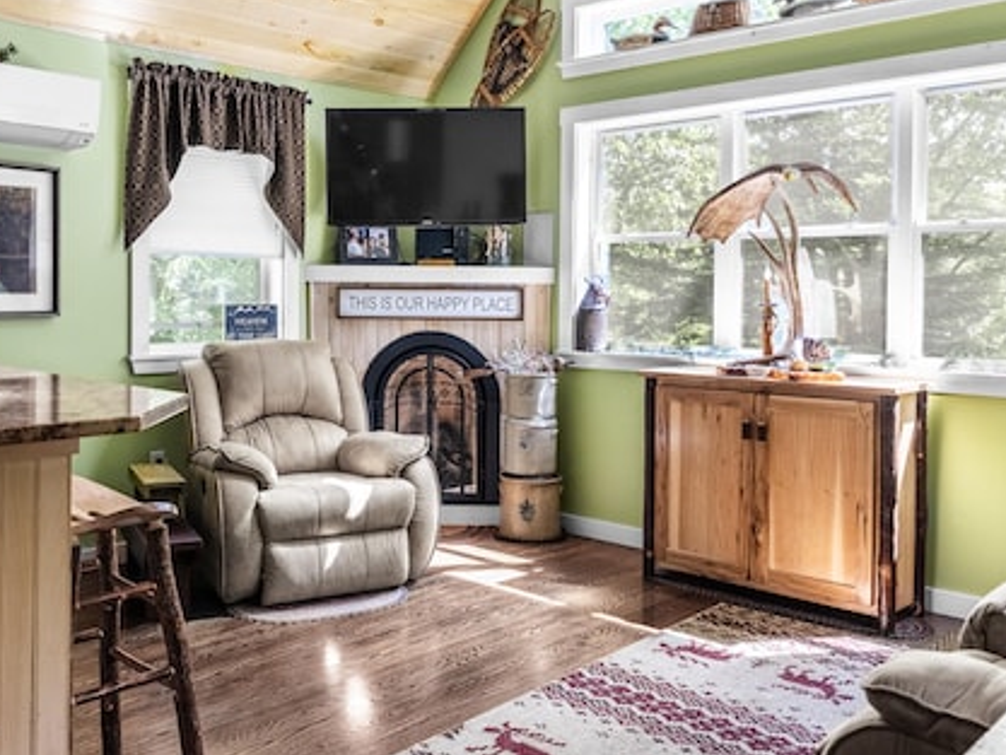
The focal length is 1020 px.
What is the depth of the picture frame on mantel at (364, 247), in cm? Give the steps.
Opposite edges: (335, 244), (399, 244)
Real size ≈ 35.2 cm
Size in pixels = 399 - 335 = 64 px
Depth = focal length * real size / size in pixels = 1020 * 35.2 / 64 = 561.0 cm
